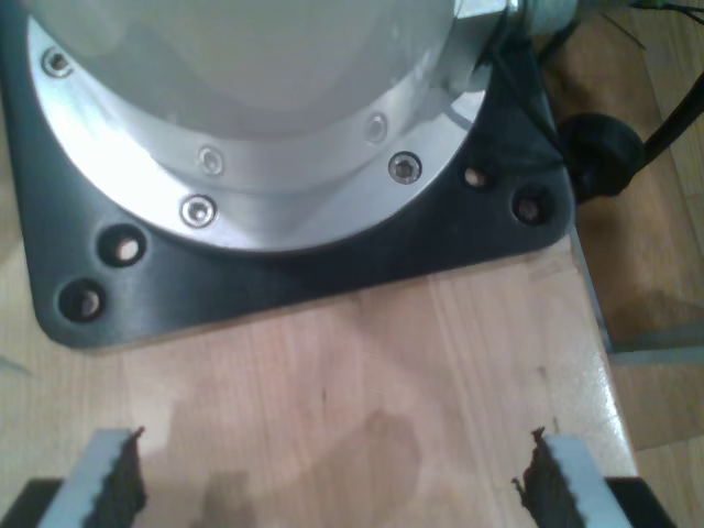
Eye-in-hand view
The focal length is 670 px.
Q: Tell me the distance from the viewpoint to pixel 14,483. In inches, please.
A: around 6.8 in
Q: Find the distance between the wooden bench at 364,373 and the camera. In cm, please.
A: around 18.1 cm
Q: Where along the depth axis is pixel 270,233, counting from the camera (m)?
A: around 0.169 m
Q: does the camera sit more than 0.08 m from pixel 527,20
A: yes
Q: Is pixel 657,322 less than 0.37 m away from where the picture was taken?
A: no
